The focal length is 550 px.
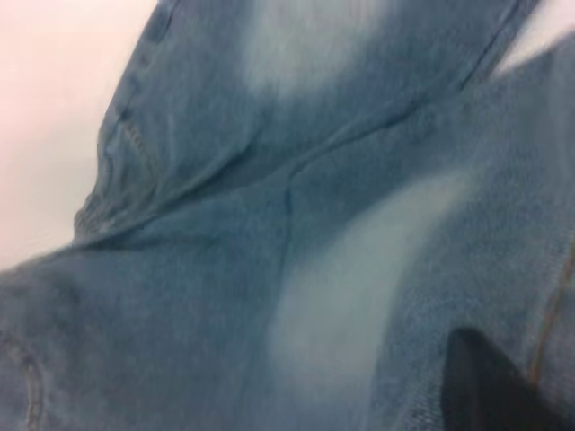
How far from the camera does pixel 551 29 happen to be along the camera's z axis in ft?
0.896

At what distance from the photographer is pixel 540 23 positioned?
27.5 centimetres
